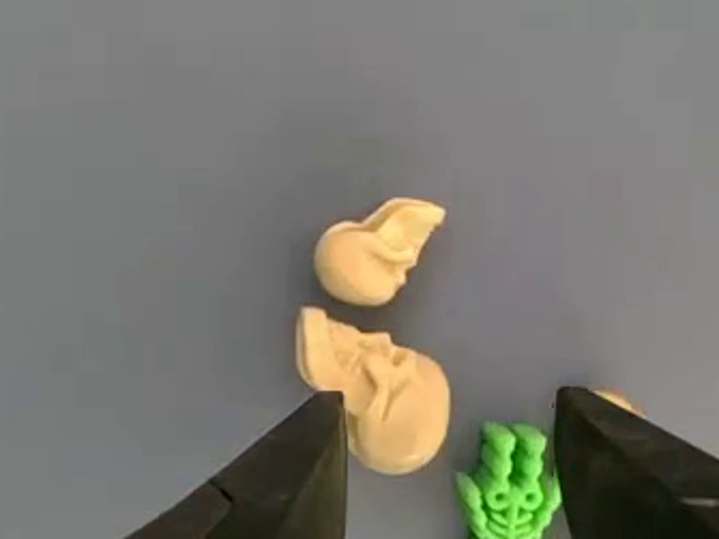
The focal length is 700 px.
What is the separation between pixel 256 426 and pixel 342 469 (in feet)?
0.131

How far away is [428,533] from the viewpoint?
14.2cm

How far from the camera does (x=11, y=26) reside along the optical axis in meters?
0.122

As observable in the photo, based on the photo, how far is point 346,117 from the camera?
0.132m

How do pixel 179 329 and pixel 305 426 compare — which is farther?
pixel 179 329

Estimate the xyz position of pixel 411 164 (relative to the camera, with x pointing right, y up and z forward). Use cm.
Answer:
(1.0, 2.0, 13.5)

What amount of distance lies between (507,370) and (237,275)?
2.26 inches

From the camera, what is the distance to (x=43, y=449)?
0.420ft

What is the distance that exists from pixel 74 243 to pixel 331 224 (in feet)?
0.152

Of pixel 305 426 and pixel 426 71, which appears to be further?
pixel 426 71

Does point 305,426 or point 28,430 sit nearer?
point 305,426

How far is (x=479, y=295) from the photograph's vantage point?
139 millimetres

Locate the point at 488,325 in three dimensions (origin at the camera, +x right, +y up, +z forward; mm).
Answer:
(26, -11, 140)

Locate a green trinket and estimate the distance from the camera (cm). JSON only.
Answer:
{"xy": [507, 497], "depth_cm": 13.3}

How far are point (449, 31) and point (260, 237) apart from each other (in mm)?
52

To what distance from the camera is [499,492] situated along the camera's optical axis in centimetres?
13.4

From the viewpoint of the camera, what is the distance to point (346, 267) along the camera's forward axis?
0.124 metres

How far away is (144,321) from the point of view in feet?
0.424
